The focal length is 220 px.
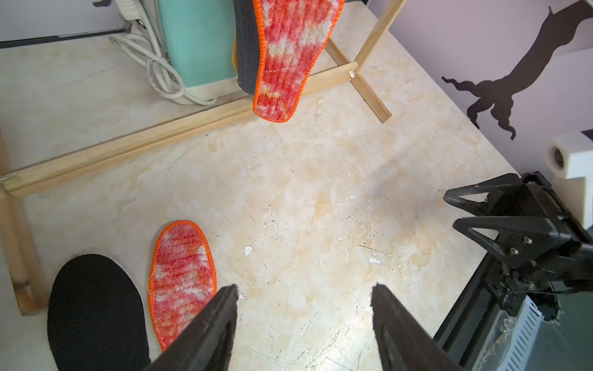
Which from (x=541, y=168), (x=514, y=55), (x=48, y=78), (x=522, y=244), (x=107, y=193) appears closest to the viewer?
(x=522, y=244)

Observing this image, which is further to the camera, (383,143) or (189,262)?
(383,143)

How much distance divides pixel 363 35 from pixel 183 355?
75.5 cm

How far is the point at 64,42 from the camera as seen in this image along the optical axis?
14.00 inches

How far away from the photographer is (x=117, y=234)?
0.280 m

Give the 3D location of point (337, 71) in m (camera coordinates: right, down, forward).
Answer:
(0.090, -0.232, 0.457)

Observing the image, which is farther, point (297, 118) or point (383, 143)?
point (383, 143)

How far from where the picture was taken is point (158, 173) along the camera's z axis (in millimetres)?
319

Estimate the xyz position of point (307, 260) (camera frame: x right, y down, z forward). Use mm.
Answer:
(17, 107, 331)

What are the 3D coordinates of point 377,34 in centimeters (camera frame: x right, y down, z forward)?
(16.6, -29.0, 42.4)

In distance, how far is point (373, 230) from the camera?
38.2cm

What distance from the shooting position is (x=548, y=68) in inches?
19.04

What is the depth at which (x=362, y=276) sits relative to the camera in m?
0.345

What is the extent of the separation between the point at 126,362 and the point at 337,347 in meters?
0.245

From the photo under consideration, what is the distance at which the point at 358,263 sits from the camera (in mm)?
351

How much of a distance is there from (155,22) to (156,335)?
1.175ft

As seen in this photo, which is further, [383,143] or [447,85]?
[447,85]

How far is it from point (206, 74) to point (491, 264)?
0.614m

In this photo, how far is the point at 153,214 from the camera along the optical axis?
29.8 centimetres

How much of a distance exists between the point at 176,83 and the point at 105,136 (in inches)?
5.08

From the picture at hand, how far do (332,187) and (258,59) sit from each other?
9.04 inches

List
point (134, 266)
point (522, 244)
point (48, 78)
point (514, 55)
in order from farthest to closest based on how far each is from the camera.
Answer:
point (514, 55) → point (48, 78) → point (134, 266) → point (522, 244)

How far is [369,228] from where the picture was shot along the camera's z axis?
14.96 inches
